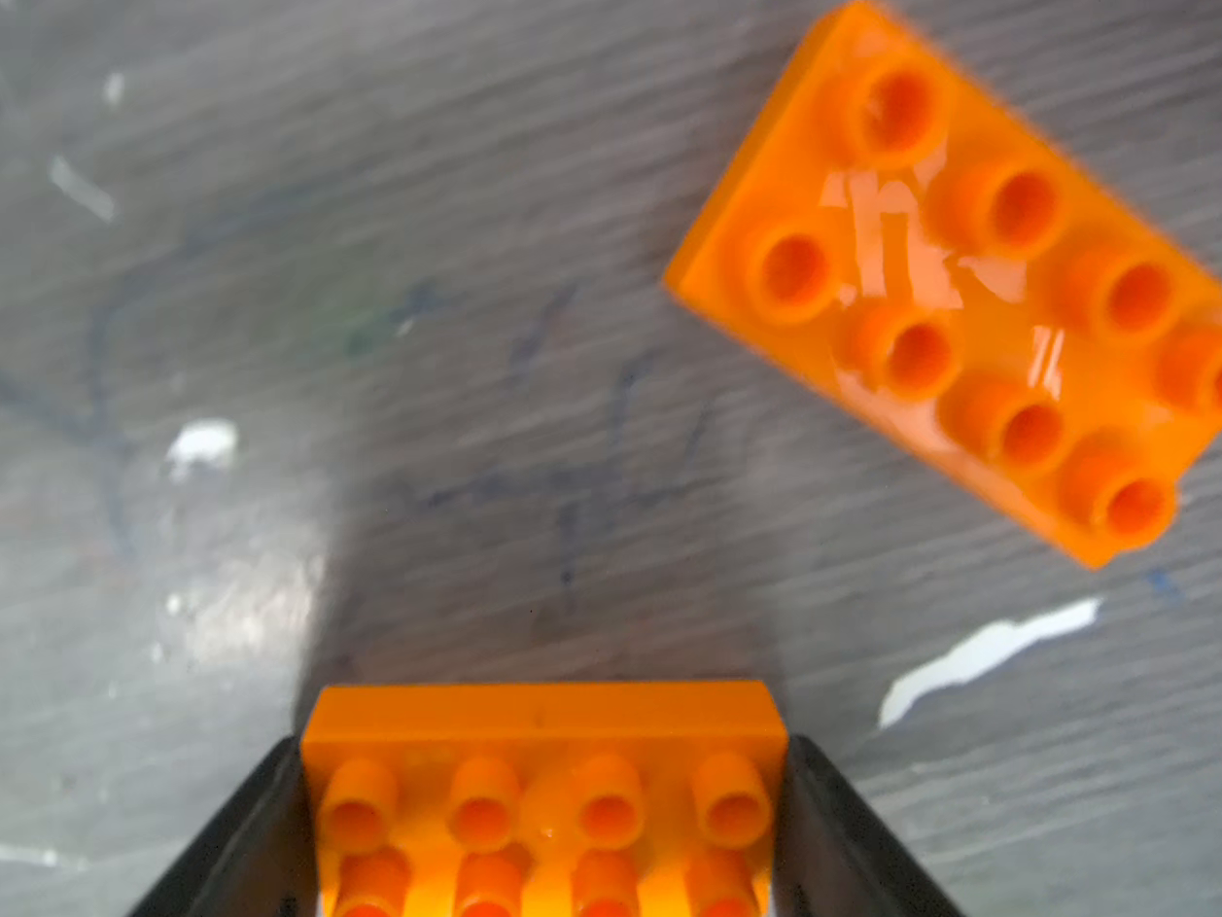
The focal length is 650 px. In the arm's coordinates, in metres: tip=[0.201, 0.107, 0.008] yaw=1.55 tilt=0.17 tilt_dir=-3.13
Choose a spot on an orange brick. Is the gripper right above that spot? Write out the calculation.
Orange brick: pixel (544, 717)
Where the gripper would land: (570, 768)
Offset right in the picture ≈ -0.003 m
Offset up in the picture ≈ 0.014 m
Picture right, in the arm's axes = (cos(yaw), sin(yaw)) = (cos(1.55), sin(1.55)) = (0.021, 1.000)
Picture up, in the arm's axes = (-sin(yaw), cos(yaw)) = (-1.000, 0.021)
Move = offset right × picture right + offset up × picture up = -0.003 × (0.021, 1.000) + 0.014 × (-1.000, 0.021) = (-0.014, -0.003) m
Target = tip + move = (0.201, 0.107) + (-0.014, -0.003) = (0.187, 0.104) m
Distance to move = √((-0.014)² + (-0.003)²) = 0.014 m
Lined up (within 0.02 m)? 0.014 < 0.02, so yes
